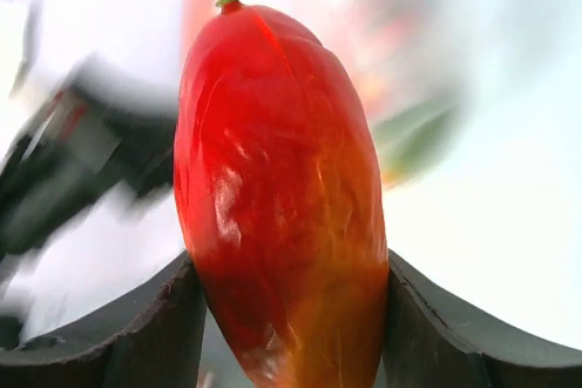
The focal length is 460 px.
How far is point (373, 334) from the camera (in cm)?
11.9
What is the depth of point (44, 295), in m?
0.835
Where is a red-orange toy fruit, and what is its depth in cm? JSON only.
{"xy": [279, 196], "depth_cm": 10.8}
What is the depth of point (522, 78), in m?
0.391
